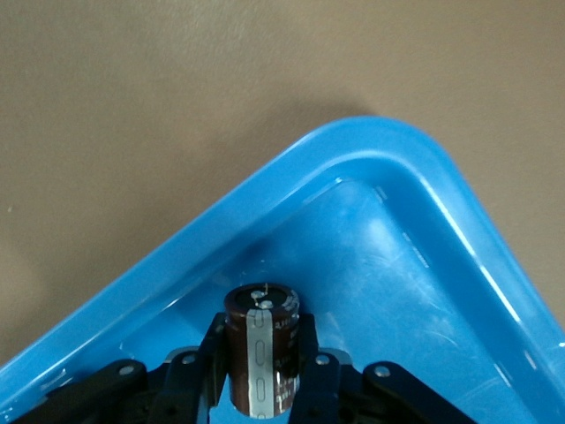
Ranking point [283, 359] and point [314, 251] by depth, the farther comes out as point [314, 251].
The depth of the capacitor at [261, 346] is 12.6 centimetres.
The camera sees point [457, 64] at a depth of 13.7 centimetres.
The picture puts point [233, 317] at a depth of 12.8 centimetres.
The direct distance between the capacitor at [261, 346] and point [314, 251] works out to 4.7 centimetres.
